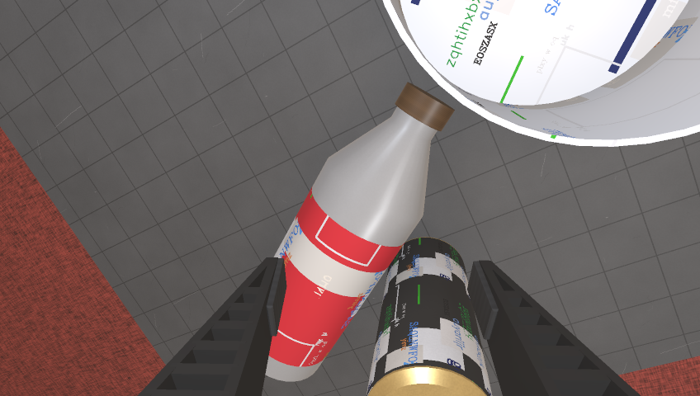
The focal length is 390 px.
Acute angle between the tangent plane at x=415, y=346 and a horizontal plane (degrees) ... 90°
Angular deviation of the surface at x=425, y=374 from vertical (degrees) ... 45°
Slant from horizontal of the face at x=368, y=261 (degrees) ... 32°
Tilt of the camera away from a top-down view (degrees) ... 21°
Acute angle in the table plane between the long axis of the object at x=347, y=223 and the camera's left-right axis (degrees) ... 61°
